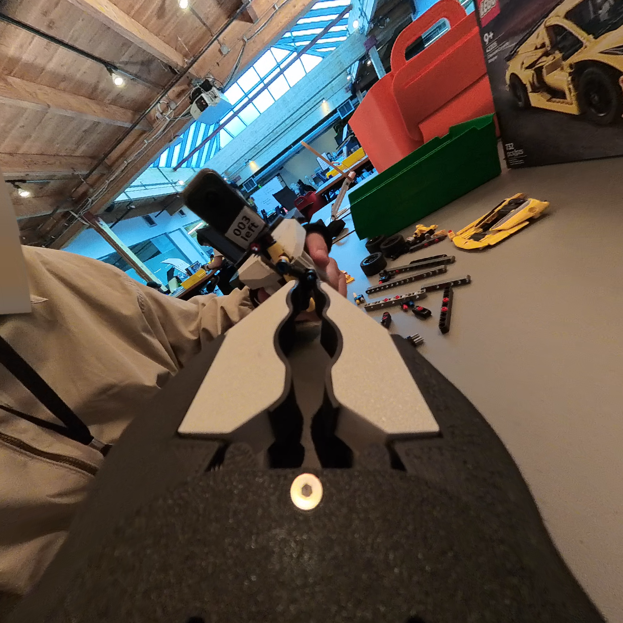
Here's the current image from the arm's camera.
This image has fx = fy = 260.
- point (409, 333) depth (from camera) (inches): 11.2
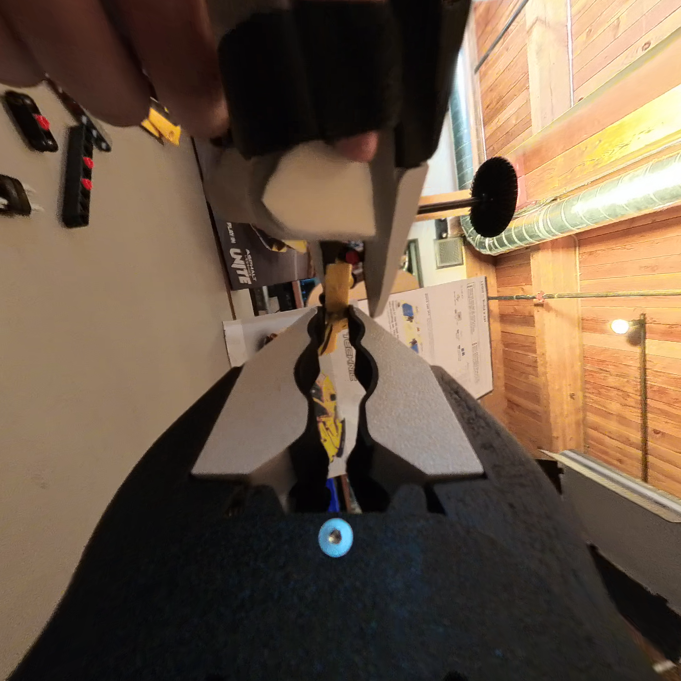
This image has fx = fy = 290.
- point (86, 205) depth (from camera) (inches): 6.3
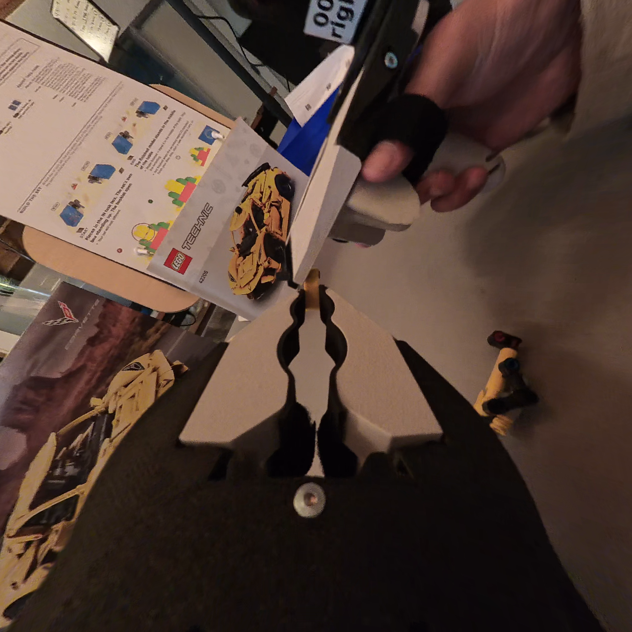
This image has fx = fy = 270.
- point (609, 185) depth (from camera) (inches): 6.3
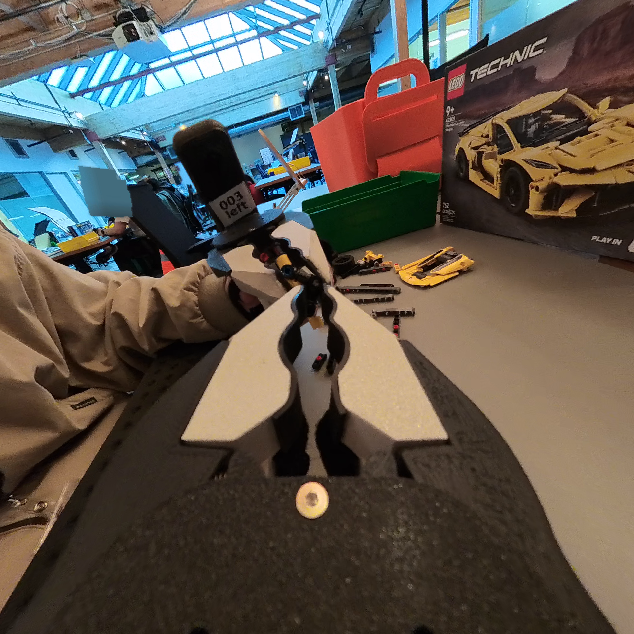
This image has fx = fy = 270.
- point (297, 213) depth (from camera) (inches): 9.6
